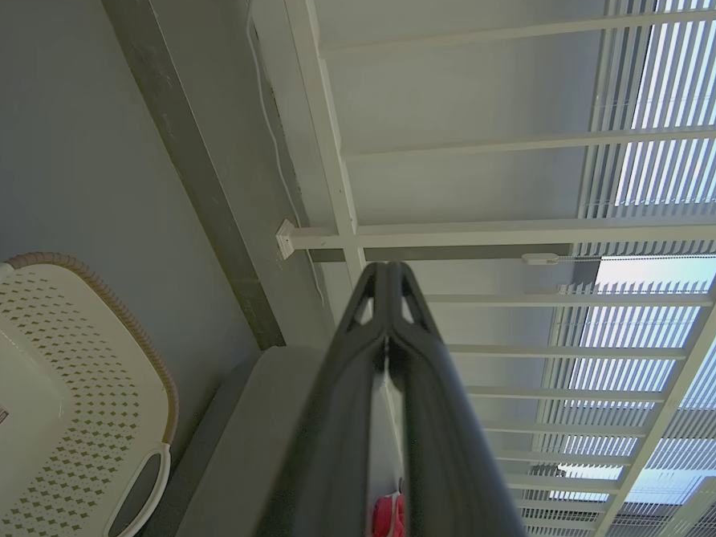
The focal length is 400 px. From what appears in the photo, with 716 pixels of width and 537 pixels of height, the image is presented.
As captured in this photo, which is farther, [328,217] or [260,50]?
[328,217]

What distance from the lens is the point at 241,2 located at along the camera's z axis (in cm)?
74.8

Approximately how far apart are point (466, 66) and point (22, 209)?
82.1 centimetres

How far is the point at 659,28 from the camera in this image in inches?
25.30

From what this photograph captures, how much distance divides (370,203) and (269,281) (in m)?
0.39

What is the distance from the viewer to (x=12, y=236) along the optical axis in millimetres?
431

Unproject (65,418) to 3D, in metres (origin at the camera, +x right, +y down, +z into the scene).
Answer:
(-0.353, 0.182, 0.481)

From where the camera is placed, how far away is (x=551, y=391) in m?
1.19

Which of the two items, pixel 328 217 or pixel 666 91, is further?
pixel 328 217

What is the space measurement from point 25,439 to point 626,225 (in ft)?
3.28

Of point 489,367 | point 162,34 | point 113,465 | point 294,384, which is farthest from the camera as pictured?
point 489,367

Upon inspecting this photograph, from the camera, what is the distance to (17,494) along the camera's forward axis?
1.385 feet

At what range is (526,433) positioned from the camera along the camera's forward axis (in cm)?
139.2

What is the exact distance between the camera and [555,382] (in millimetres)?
1200

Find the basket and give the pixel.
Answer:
(59, 394)

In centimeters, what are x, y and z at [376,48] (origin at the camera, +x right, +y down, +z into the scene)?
(2.9, -35.7, 62.1)

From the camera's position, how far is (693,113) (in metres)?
0.71

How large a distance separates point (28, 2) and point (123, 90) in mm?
149
